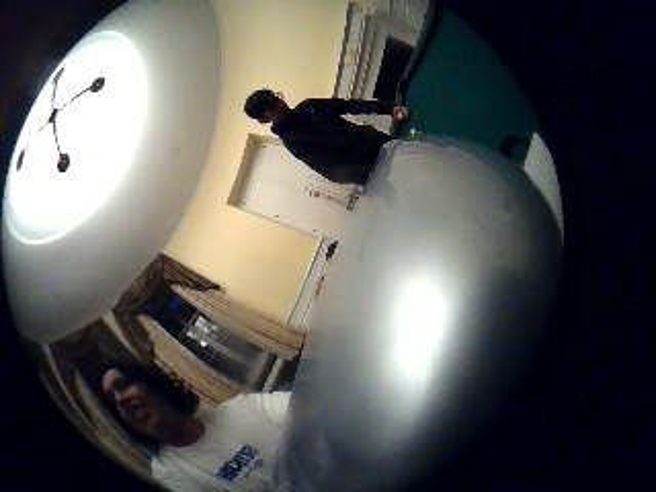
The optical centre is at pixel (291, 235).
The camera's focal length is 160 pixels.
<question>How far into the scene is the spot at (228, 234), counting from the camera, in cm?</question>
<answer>263.6 cm</answer>
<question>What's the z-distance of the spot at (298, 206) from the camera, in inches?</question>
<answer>105.2 in</answer>
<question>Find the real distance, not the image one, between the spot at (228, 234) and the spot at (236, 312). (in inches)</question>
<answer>51.0 in</answer>
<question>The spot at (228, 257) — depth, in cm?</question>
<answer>251.2 cm</answer>
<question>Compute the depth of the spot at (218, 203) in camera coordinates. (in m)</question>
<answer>2.820 m</answer>
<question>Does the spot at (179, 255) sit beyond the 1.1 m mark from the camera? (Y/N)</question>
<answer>Y</answer>
